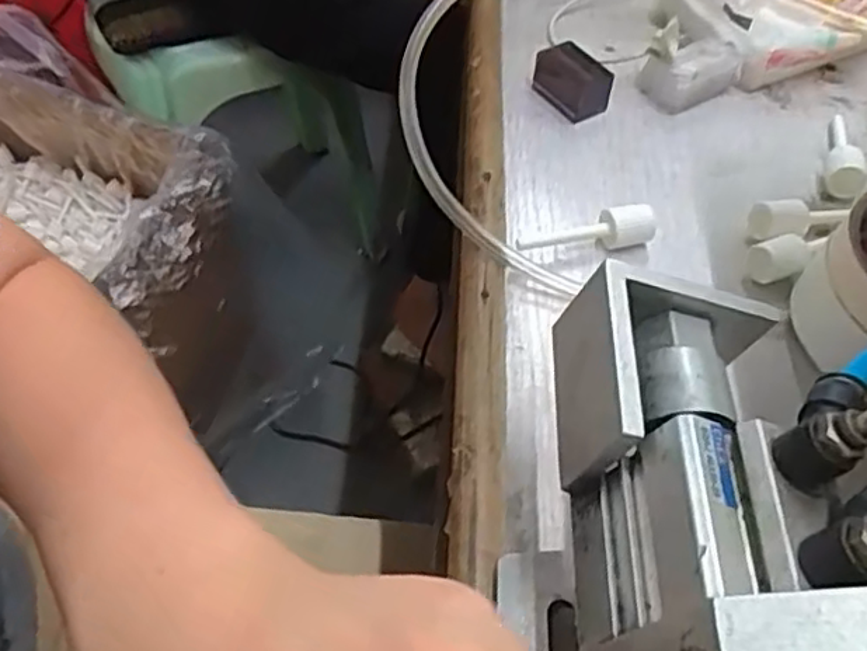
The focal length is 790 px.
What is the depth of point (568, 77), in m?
0.421
